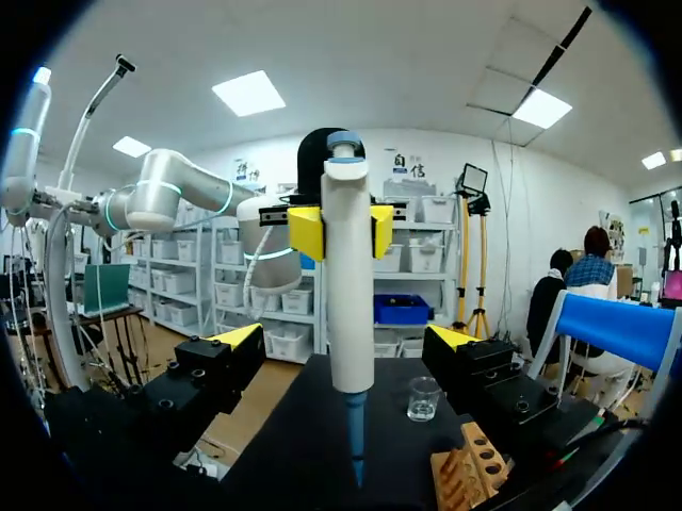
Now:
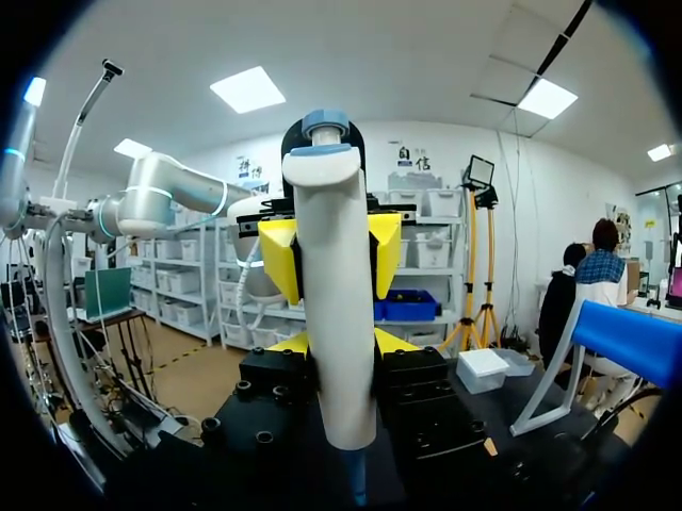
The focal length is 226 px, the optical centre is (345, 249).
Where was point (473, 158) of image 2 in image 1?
[467, 166]
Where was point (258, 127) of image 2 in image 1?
[257, 131]
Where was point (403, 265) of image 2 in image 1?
[396, 269]
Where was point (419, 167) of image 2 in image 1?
[414, 174]
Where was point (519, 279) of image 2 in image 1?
[511, 285]
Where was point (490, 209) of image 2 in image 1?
[483, 216]
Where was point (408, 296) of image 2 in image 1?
[401, 300]
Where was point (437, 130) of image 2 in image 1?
[432, 138]
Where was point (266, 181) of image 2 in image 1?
[263, 185]
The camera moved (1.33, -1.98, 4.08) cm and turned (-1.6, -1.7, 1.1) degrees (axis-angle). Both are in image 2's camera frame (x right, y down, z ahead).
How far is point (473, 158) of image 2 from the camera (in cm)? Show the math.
Same point in image 1: (467, 166)
Lens distortion: too large to triangulate
Estimated depth ≈ 138.6 cm
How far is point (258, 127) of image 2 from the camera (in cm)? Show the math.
Same point in image 1: (257, 131)
Lens distortion: too large to triangulate
Estimated depth ≈ 239.1 cm
